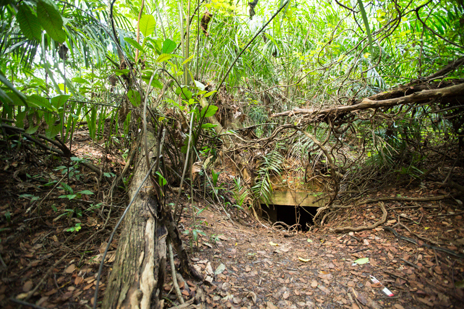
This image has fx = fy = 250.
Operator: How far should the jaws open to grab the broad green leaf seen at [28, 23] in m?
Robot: 0.09m
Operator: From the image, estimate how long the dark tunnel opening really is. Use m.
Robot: 0.76m
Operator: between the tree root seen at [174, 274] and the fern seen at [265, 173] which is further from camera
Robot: the fern
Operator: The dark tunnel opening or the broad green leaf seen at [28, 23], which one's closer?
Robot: the broad green leaf
